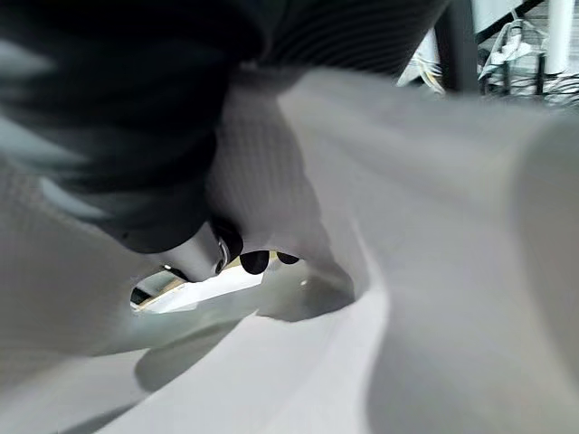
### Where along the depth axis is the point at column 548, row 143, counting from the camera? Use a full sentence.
The z-distance from the camera to the point at column 548, row 143 is 64 millimetres.

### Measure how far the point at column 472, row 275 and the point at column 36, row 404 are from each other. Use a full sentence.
Measured point to point, the point at column 472, row 275 and the point at column 36, row 404 are 137 millimetres apart.

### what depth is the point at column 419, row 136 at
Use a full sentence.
Looking through the camera, the point at column 419, row 136 is about 64 millimetres away.

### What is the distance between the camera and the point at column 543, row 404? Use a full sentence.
The camera sees the point at column 543, row 404 at a depth of 60 millimetres.

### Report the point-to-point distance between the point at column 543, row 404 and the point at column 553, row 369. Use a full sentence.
Going straight from the point at column 543, row 404 to the point at column 553, row 369 covers 8 millimetres.

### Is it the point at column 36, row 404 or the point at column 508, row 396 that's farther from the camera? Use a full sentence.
As for the point at column 36, row 404 and the point at column 508, row 396, the farther away is the point at column 36, row 404.

